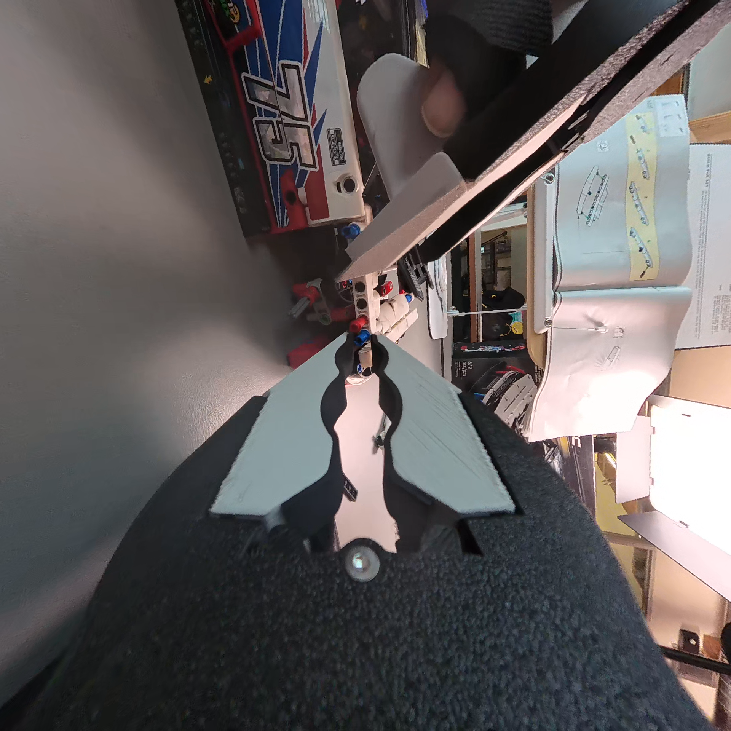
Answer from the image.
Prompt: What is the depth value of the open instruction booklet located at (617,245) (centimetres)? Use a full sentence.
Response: The z-distance from the camera to the open instruction booklet located at (617,245) is 42.1 cm.

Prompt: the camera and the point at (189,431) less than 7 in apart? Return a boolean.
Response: True

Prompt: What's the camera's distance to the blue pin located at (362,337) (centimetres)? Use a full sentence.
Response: The distance between the lens and the blue pin located at (362,337) is 14.4 cm.

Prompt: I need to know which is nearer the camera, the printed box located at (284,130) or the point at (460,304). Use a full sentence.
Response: The nearer to the camera, of the printed box located at (284,130) and the point at (460,304), is the printed box located at (284,130).

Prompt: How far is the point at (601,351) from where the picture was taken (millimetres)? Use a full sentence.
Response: Along the camera's viewing axis, the point at (601,351) is 452 mm out.

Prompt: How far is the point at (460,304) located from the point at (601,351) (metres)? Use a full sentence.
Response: The distance separating the point at (460,304) and the point at (601,351) is roughly 1.463 m.

